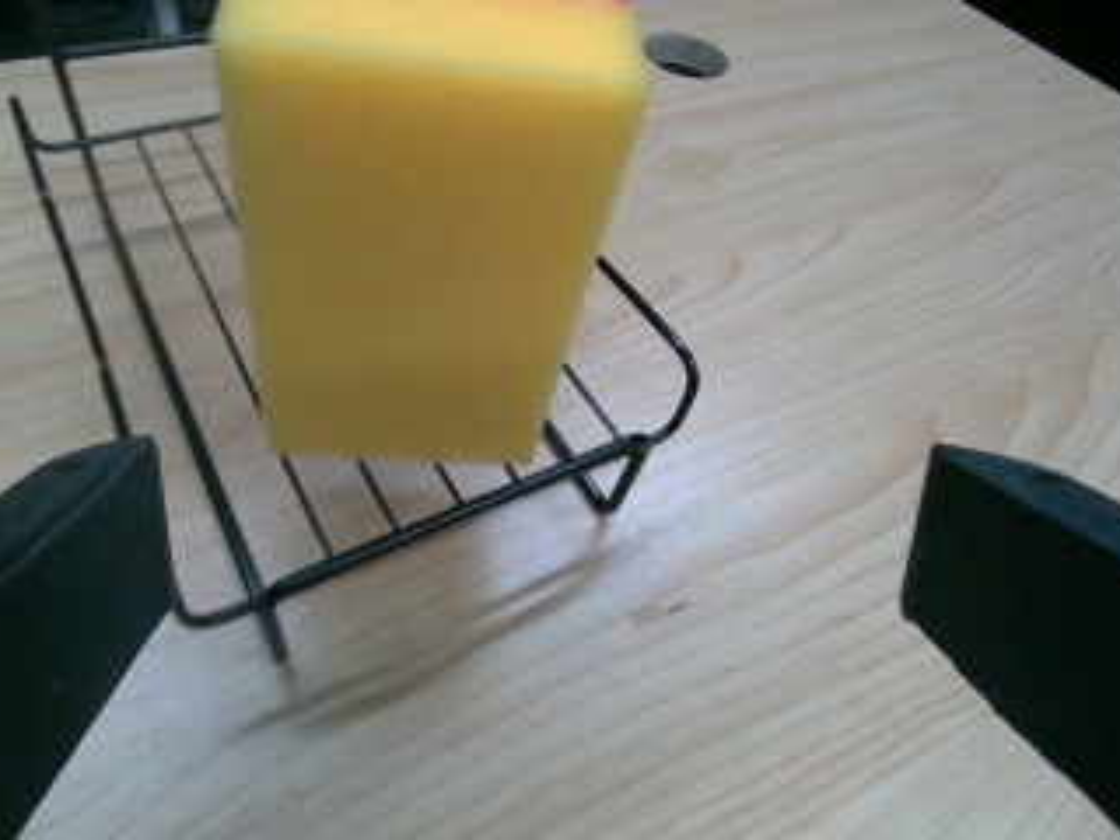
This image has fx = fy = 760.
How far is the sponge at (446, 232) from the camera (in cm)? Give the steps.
Physical size: about 6.7 cm
Endpoints: (239, 232), (603, 232)
Size in pixels = 603 - 239 = 364 px
Depth = focal length * physical size / size in pixels = 760 * 6.7 / 364 = 14.0 cm
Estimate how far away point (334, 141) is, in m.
0.124
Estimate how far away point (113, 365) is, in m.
0.250
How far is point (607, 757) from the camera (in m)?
0.194
